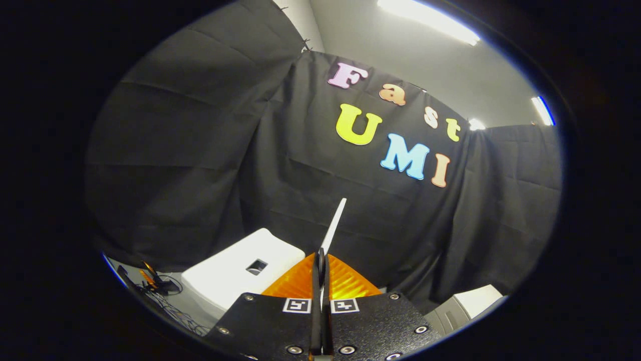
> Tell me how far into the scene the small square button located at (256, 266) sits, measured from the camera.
Maybe 324 mm.
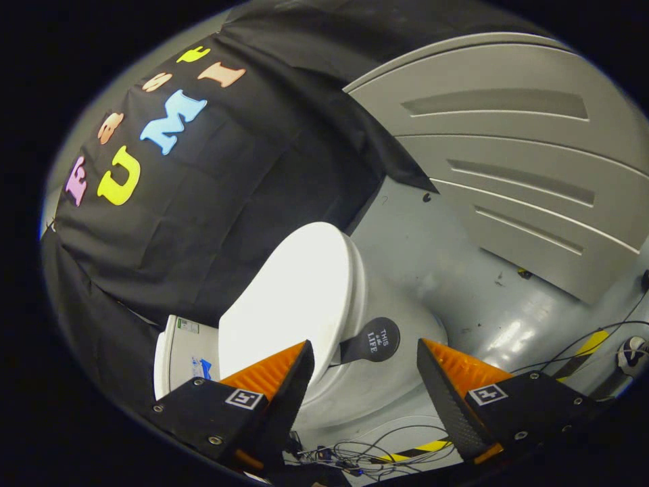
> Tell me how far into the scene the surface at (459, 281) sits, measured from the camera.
Maybe 476 mm.
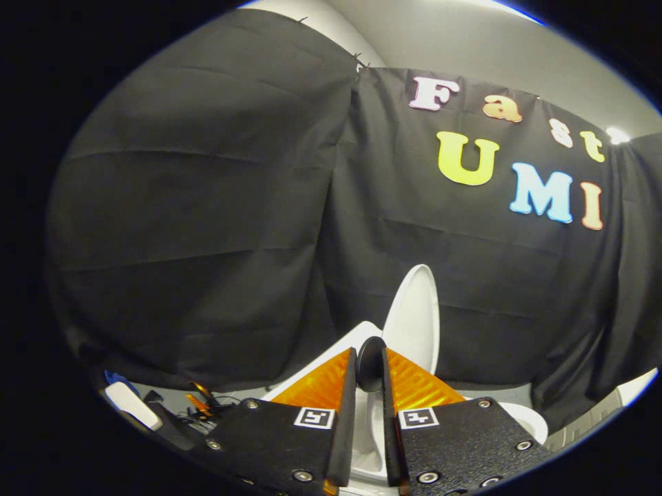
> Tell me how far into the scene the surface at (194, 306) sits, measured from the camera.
Maybe 670 mm.
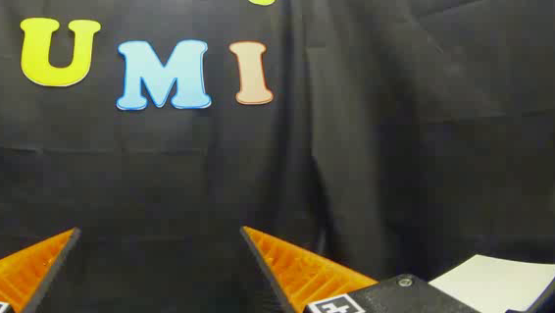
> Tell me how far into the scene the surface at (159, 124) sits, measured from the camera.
Maybe 1123 mm.
